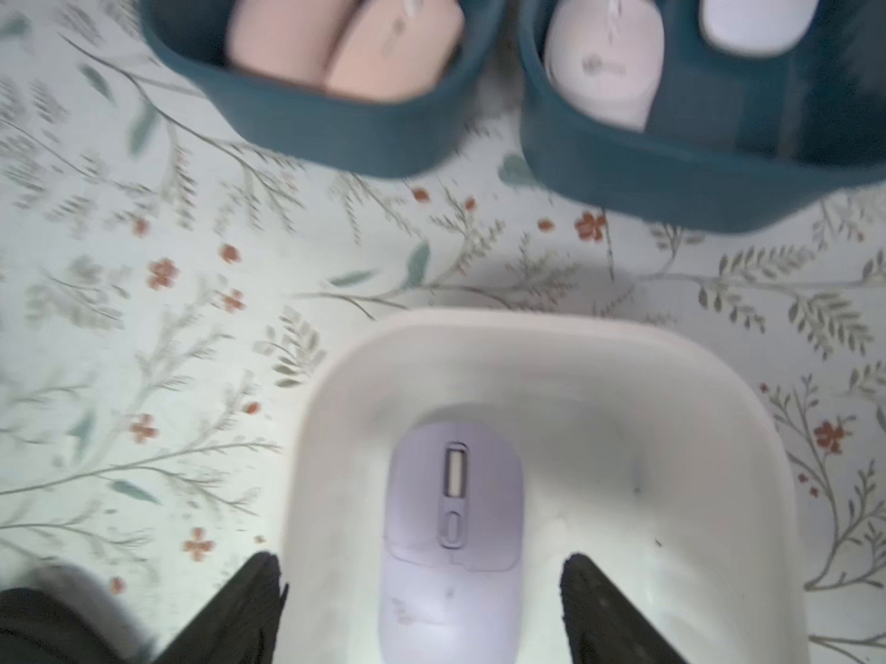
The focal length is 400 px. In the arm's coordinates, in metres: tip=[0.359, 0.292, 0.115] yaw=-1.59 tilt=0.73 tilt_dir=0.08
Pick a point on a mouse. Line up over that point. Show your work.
Mouse: at (754, 28)
Where the gripper would land: (440, 524)
Error right in the image ~ 0.169 m
Error up in the image ~ 0.236 m
Image right, in the arm's axes = (cos(yaw), sin(yaw)) = (cos(-1.59), sin(-1.59)) = (-0.019, -1.000)
Image up, in the arm's axes = (-sin(yaw), cos(yaw)) = (1.000, -0.019)
Move = error right * image right + error up * image up = 0.169 * (-0.019, -1.000) + 0.236 * (1.000, -0.019) = (0.233, -0.173) m
Target = tip + move = (0.359, 0.292) + (0.233, -0.173) = (0.592, 0.119) m
Length of the move = sqrt(0.233**2 + (-0.173)**2) = 0.290 m
Lined up before the move (within 0.02 m)? 0.290 >= 0.02, so no
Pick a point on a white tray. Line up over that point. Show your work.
White tray: at (638, 429)
Where the gripper would land: (440, 524)
Error right in the image ~ 0.095 m
Error up in the image ~ 0.041 m
Image right, in the arm's axes = (cos(yaw), sin(yaw)) = (cos(-1.59), sin(-1.59)) = (-0.019, -1.000)
Image up, in the arm's axes = (-sin(yaw), cos(yaw)) = (1.000, -0.019)
Move = error right * image right + error up * image up = 0.095 * (-0.019, -1.000) + 0.041 * (1.000, -0.019) = (0.039, -0.096) m
Target = tip + move = (0.359, 0.292) + (0.039, -0.096) = (0.398, 0.196) m
Length of the move = sqrt(0.039**2 + (-0.096)**2) = 0.104 m
Lined up before the move (within 0.02 m)? 0.104 >= 0.02, so no
